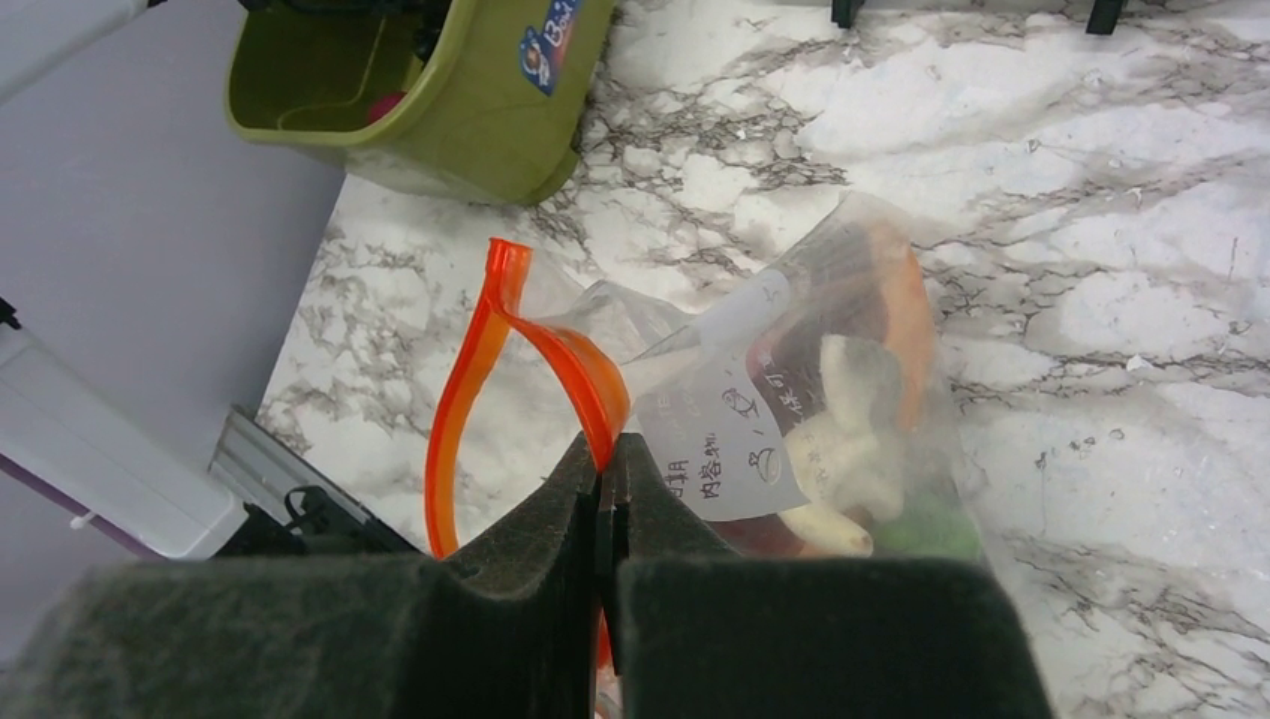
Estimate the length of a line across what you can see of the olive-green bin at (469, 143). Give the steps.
Physical size ≈ 29.2 cm
Edge pixels: (226, 101), (583, 101)
Apparent size = 583 − 226 = 357 px
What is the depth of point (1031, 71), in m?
0.373
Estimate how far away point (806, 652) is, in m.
0.031
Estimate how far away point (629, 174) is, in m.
0.510
